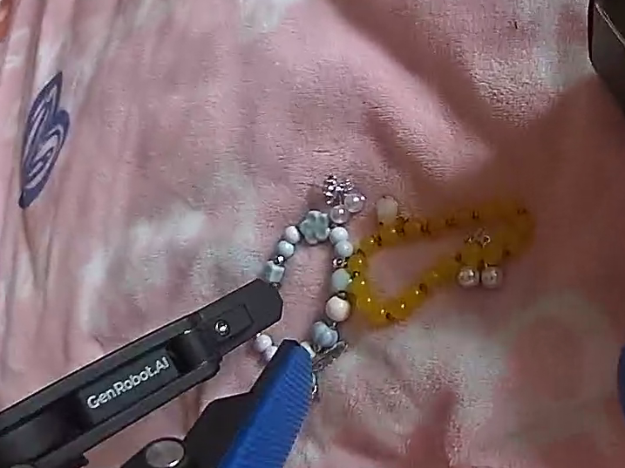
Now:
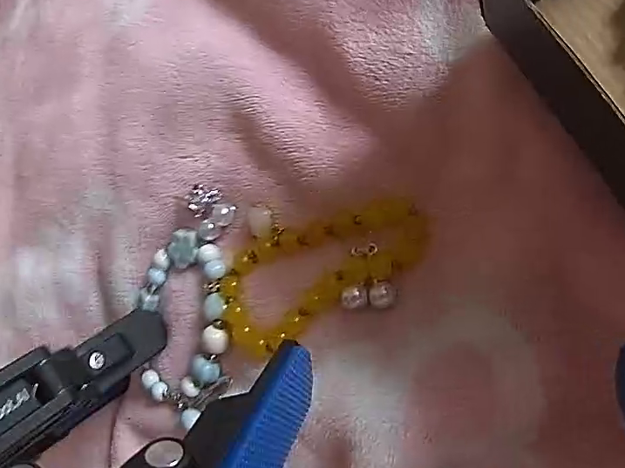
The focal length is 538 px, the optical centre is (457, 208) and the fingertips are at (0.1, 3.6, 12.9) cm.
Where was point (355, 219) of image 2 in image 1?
[473, 214]
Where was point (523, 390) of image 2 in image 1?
[600, 363]
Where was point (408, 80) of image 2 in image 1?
[525, 104]
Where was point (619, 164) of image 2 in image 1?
out of view
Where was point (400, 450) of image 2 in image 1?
[493, 408]
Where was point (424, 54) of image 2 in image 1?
[538, 84]
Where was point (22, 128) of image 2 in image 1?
[149, 112]
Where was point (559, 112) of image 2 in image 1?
out of view
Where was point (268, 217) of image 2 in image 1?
[395, 207]
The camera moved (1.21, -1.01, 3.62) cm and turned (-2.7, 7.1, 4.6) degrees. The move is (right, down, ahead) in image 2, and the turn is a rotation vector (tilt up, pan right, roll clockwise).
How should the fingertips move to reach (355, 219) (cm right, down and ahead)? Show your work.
Same point in image 1: (473, 214)
Lens distortion: small
Without the rotation = (473, 214) rotated by (2.7, -7.1, -4.6) degrees = (406, 190)
Disparity in x = 406 − 355 = 51 px
Pixels from centre = 406 − 457 = -51 px
Depth = (focal length × move right − pixels from centre × move ahead) / disparity = (538 × 1.21 − (-51) × 3.62) / 51 = (650.98 − (-184.62)) / 51 = 835.6 / 51 = 16.4 cm
Right of the camera = (x − centre x) × depth / focal length = (355 − 457) × 16.4 / 538 = -3.1 cm
Down from the camera = (y − centre y) × depth / focal length = (219 − 208) × 16.4 / 538 = 0.3 cm
Offset = (right, down, depth) − fingertips = (-3.1, 0.3, 16.4) − (0.1, 3.6, 12.9) = (-3.2, -3.3, 3.5) cm
Would closing now pinch that exact spot? no
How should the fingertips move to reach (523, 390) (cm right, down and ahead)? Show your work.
Same point in image 1: (600, 363)
Lens distortion: small
Without the rotation = (600, 363) rotated by (2.7, -7.1, -4.6) degrees = (540, 323)
Disparity in y = 323 − 390 = -67 px
Pixels from centre = 323 − 208 = 115 px
Depth = (focal length × move down − pixels from centre × move ahead) / disparity = (538 × (-1.01) − 115 × 3.62) / (-67) = (-543.38 − 416.3) / (-67) = -959.68 / (-67) = 14.3 cm
Right of the camera ≈ 1.8 cm
Down from the camera ≈ 5.1 cm
Offset = (right, down, depth) − fingertips = (1.8, 5.1, 14.3) − (0.1, 3.6, 12.9) = (1.7, 1.5, 1.4) cm
Would closing now pinch that exact spot? maybe
